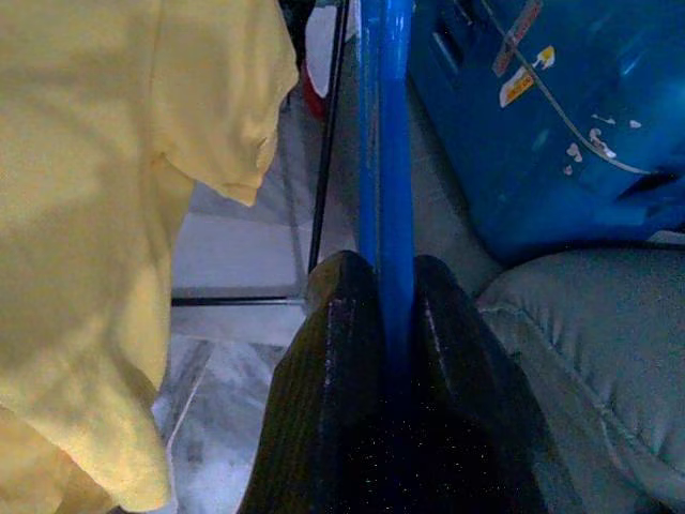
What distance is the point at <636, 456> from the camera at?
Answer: Roughly 28.7 centimetres from the viewpoint.
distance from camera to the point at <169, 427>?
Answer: I'd say 69.1 centimetres.
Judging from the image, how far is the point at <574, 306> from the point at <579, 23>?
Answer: Roughly 22.3 centimetres in a straight line.
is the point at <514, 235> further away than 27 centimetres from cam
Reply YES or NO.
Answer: YES
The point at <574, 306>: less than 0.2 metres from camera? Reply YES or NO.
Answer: NO
